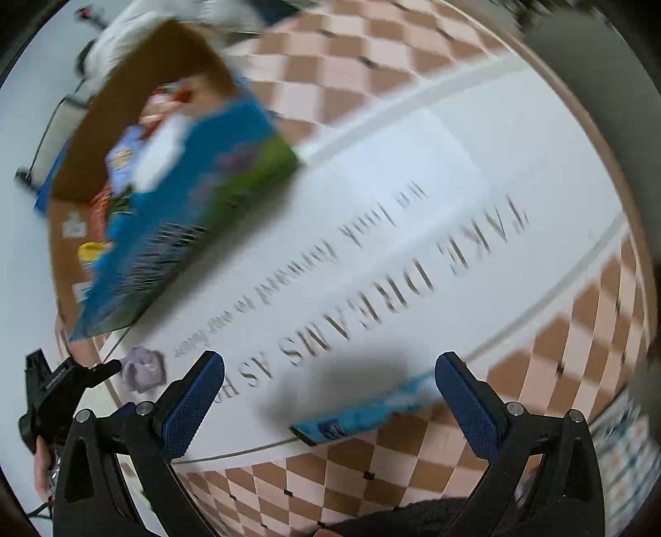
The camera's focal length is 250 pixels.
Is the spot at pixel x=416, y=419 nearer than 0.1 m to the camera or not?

no

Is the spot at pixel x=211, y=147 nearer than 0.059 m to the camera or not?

no

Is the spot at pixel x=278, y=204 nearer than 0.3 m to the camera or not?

yes

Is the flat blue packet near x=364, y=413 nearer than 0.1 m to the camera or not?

no

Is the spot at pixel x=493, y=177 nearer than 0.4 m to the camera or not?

yes

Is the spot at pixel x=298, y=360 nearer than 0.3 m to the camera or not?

yes

